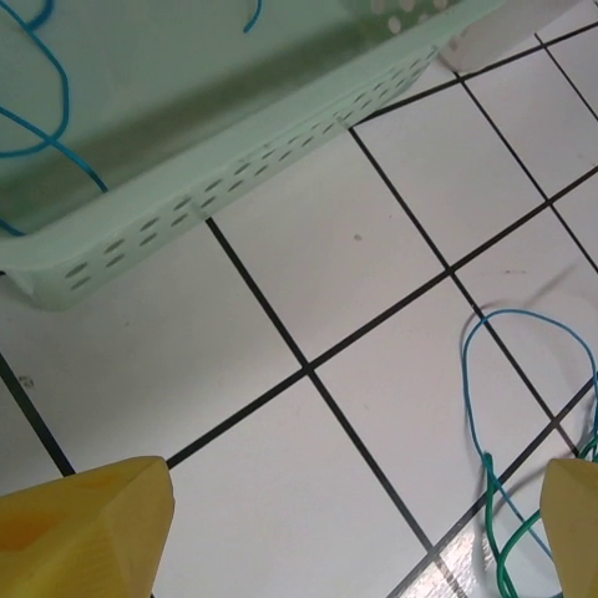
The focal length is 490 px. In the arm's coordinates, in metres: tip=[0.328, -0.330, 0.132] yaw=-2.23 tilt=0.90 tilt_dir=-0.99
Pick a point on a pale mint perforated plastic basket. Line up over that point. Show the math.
Pale mint perforated plastic basket: at (193, 109)
Going straight down, the gripper lands at: (240, 488)
Gap right in the image ~ -0.039 m
Gap up in the image ~ 0.175 m
Image right, in the arm's axes = (cos(yaw), sin(yaw)) = (cos(-2.23), sin(-2.23)) = (-0.612, -0.790)
Image up, in the arm's axes = (-sin(yaw), cos(yaw)) = (0.790, -0.612)
Move = gap right * image right + gap up * image up = -0.039 * (-0.612, -0.790) + 0.175 * (0.790, -0.612) = (0.162, -0.076) m
Target = tip + move = (0.328, -0.330) + (0.162, -0.076) = (0.490, -0.406) m
Length of the move = sqrt(0.162**2 + (-0.076)**2) = 0.179 m
Lined up before moving (within 0.02 m)? 0.179 >= 0.02, so no
